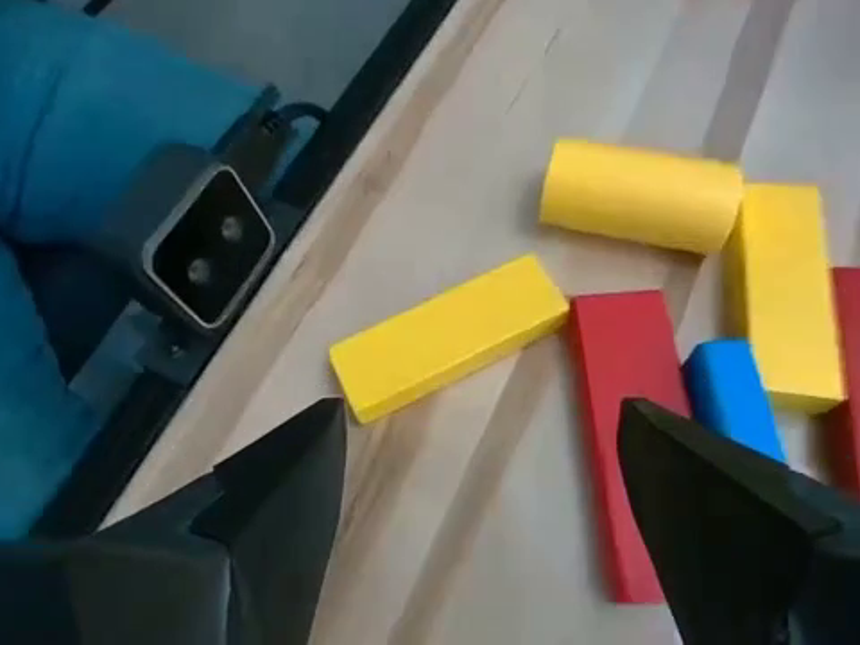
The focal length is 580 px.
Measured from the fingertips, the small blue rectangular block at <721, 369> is 3.5 in away.
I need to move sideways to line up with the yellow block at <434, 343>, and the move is 0.3 in left.
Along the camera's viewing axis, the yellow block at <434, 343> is 7.2 in out.
